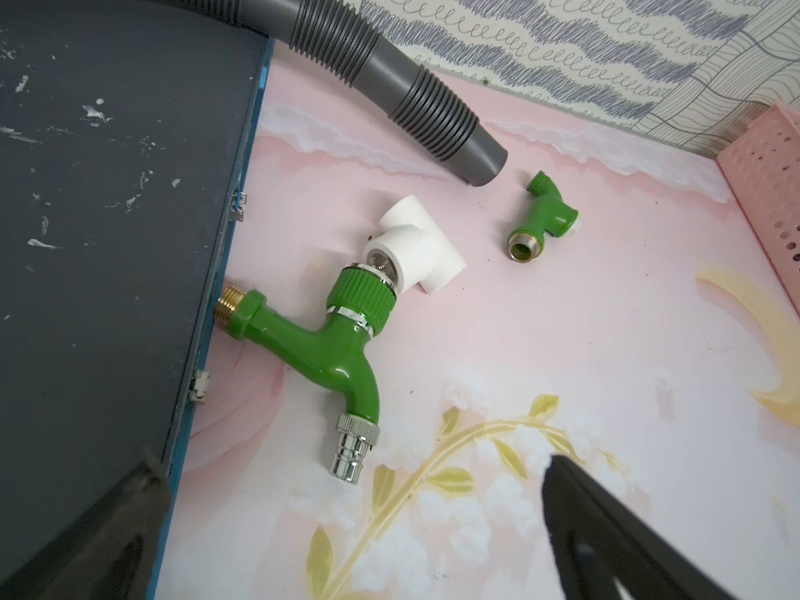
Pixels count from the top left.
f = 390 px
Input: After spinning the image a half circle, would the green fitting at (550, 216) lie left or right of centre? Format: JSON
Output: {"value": "left"}
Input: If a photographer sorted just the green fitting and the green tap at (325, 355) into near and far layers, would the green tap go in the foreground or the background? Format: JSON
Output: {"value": "the foreground"}
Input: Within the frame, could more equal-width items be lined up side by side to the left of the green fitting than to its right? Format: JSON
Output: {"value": "yes"}
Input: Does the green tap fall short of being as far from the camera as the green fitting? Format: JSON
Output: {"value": "yes"}
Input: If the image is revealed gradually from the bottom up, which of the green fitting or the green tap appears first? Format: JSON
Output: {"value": "the green tap"}
